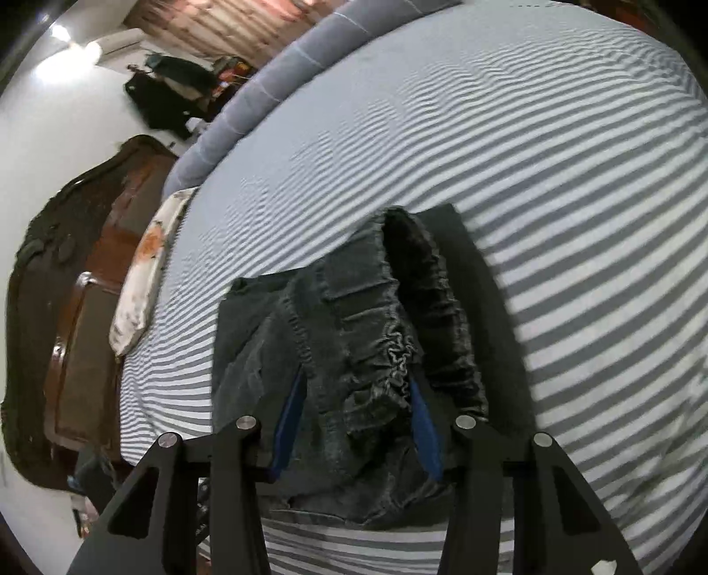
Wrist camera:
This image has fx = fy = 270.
camera distance pixel (150, 394) minus pixel (386, 281): 34.0 centimeters
extra depth of pixel (514, 173) over the gathered waistband @ (390, 354): 4.4 centimeters
depth reading for pixel (443, 427): 7.3 centimeters
deeper of pixel (257, 91) and pixel (374, 225): pixel (257, 91)
depth of pixel (306, 453): 17.2 centimeters
